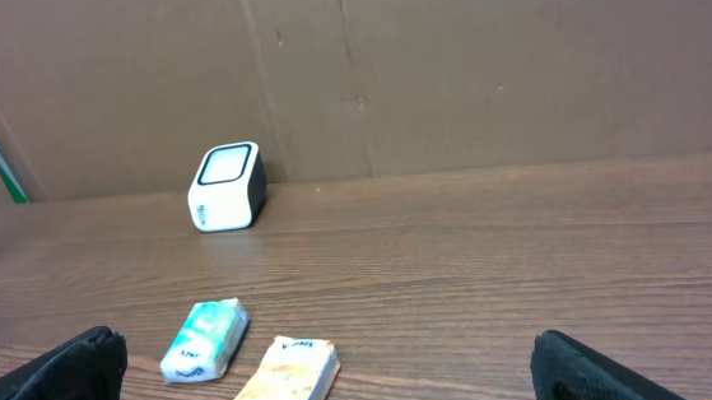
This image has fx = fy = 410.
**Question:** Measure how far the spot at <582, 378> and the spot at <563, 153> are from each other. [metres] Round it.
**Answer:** 0.56 m

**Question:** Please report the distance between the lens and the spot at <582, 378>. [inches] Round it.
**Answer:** 3 in

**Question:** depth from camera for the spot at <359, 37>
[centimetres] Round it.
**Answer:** 56 cm

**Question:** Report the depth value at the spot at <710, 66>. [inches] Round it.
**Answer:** 19 in

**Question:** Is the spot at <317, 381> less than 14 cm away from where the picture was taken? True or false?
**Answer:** false

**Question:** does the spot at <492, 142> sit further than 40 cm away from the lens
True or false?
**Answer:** true

